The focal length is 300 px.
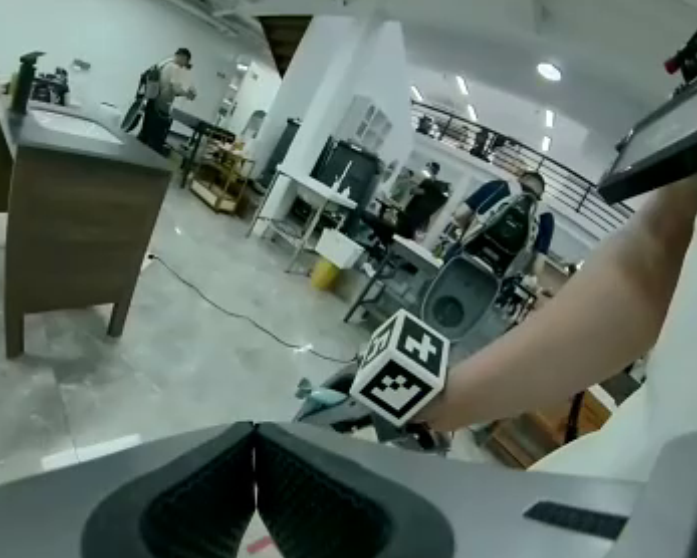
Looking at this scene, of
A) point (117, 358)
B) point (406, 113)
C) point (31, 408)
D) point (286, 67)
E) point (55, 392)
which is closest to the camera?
point (31, 408)

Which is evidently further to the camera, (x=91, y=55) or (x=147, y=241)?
(x=91, y=55)

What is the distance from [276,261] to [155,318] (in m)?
1.53

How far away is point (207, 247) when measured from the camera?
2.13 m

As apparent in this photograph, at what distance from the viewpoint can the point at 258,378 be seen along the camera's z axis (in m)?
1.31

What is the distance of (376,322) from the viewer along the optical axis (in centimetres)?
273.8

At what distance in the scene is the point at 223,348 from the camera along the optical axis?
52.41 inches

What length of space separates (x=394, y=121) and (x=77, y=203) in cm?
524.9

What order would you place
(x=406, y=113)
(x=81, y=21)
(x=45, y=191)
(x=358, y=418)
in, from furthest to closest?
1. (x=406, y=113)
2. (x=81, y=21)
3. (x=45, y=191)
4. (x=358, y=418)

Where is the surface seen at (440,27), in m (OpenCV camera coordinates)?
(0.993, -2.243, 2.398)

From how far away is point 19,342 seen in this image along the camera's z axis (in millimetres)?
577

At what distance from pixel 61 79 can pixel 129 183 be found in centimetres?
353.5

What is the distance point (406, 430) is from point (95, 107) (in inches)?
209.13

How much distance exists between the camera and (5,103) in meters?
0.49

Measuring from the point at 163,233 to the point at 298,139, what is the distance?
1.65 meters

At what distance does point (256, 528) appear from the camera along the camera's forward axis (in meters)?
0.74

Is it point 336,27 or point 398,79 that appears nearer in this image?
point 336,27

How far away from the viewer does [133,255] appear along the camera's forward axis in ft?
2.71

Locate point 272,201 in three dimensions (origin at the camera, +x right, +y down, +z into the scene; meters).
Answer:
(-0.739, -0.786, 2.939)

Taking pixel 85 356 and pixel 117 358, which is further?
pixel 117 358

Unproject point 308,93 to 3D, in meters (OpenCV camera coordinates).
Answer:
(-0.353, -2.134, 3.183)

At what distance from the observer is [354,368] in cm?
39.7

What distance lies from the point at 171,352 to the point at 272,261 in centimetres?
159.2
